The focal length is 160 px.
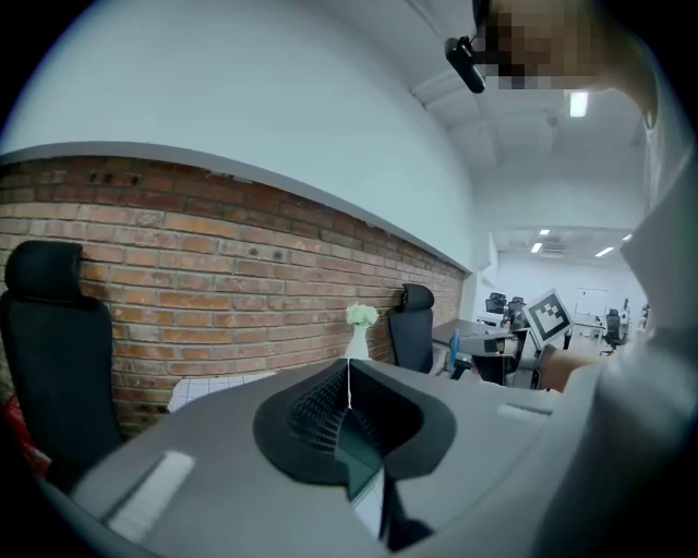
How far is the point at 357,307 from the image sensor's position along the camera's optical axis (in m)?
0.66

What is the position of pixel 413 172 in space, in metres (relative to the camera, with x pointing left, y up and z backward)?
(-0.390, 0.615, -0.834)

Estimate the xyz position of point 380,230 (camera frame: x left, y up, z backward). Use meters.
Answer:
(-0.177, 0.254, -0.866)

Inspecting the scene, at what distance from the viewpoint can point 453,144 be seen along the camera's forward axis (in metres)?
1.42

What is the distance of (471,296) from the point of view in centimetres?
192.3

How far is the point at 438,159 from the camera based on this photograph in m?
1.10

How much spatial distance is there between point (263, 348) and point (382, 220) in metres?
0.71

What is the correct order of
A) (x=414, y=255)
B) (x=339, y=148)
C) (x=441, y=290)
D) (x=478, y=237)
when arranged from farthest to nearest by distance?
(x=478, y=237) → (x=441, y=290) → (x=414, y=255) → (x=339, y=148)

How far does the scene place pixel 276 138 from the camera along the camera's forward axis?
0.38 metres

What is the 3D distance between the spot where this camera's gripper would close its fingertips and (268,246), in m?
0.53

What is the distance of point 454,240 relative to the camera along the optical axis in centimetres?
130.4

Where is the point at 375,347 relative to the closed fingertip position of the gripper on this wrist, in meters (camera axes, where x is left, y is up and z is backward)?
(-0.157, -0.358, -0.804)

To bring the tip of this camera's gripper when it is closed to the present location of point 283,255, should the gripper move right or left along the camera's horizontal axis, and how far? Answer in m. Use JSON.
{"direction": "left", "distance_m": 0.237}

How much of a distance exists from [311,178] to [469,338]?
56.7 centimetres

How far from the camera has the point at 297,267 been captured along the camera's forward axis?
0.60 meters

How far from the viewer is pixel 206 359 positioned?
0.41 m

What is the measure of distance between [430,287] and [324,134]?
1284mm

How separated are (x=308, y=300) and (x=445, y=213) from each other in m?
1.23

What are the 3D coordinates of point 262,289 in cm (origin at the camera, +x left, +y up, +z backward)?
(29.0, -4.2, -52.4)

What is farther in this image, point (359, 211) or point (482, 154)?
point (482, 154)

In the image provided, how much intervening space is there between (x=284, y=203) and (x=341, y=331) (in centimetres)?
59.9

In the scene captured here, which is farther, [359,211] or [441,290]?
[441,290]

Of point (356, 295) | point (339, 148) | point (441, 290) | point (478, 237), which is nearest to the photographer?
point (339, 148)

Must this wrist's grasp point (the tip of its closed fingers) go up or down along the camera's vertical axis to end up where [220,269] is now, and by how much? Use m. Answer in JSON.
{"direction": "up", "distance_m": 0.076}

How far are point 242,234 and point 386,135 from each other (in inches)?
32.31

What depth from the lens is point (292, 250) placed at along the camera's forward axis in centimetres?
58.3

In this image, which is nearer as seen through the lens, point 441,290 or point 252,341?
point 252,341
